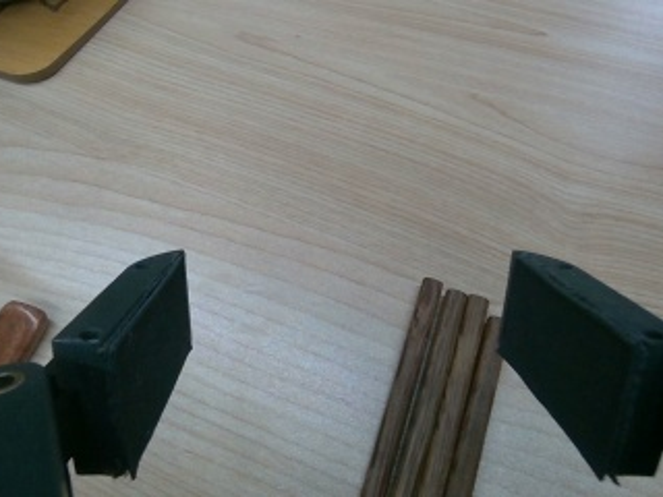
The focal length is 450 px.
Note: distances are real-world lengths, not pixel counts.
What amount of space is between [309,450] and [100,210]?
0.117 metres

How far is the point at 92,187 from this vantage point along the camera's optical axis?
17.4cm

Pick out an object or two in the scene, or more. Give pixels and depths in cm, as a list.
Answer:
- pale wooden desk (367, 133): 19.2 cm

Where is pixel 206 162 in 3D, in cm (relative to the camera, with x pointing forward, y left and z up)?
(18.2, 5.2, 3.5)

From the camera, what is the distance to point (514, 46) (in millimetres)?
223

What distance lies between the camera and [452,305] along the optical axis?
14.9 centimetres

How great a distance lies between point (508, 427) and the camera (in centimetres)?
13.8

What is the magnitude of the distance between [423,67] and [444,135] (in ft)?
0.142

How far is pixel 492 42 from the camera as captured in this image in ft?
0.736

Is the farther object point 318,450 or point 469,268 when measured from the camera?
point 469,268

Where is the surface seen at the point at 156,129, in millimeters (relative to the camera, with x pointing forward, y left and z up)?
(190, 76, 51)

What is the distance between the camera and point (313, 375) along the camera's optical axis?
14.3 cm

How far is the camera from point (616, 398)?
0.068 m

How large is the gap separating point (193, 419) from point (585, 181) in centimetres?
17.1

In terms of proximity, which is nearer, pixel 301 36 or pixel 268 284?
pixel 268 284

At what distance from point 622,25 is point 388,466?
9.56 inches

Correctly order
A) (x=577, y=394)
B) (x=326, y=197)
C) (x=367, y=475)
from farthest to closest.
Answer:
(x=326, y=197) > (x=367, y=475) > (x=577, y=394)

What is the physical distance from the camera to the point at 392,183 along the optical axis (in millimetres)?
180
